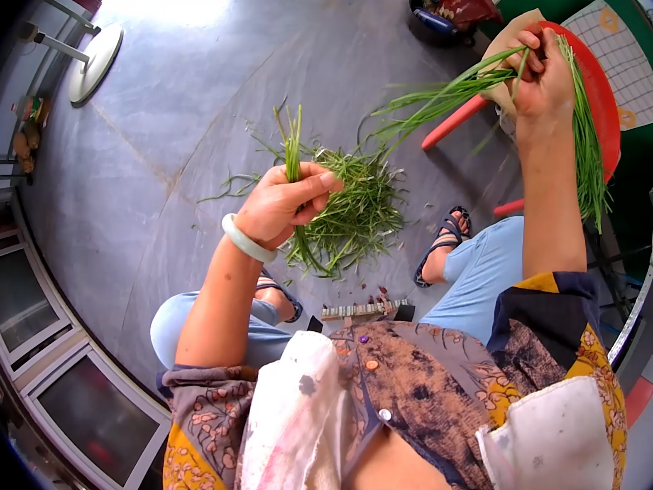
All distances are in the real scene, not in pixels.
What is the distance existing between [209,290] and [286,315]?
1.501 ft

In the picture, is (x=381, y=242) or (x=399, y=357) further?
(x=381, y=242)

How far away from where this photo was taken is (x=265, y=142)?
0.67 m

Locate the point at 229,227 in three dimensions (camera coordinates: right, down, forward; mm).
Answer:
(-105, -19, 261)

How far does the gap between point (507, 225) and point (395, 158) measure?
43.8 centimetres

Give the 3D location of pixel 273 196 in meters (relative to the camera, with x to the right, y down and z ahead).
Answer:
(-0.055, -0.050, 0.255)

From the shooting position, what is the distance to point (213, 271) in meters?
0.27

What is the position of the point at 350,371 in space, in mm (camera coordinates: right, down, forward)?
(23, 132, 243)

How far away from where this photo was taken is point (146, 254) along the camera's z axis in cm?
72.7

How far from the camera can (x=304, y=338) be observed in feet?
0.72

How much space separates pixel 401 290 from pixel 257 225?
1.952ft

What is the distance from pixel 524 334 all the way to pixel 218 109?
2.849 ft

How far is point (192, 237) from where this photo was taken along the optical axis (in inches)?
28.22

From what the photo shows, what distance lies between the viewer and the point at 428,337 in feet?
0.89

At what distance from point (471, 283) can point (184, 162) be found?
0.81 m

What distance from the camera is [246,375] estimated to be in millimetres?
268

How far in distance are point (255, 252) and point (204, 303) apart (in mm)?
85

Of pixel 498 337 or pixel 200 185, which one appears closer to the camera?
pixel 498 337

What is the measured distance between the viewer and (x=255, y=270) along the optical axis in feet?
0.94

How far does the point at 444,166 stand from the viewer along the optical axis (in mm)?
670

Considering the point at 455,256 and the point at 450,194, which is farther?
the point at 450,194

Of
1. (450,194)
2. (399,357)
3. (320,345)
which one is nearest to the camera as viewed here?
(320,345)

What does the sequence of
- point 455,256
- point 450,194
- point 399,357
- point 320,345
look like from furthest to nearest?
point 450,194 → point 455,256 → point 399,357 → point 320,345
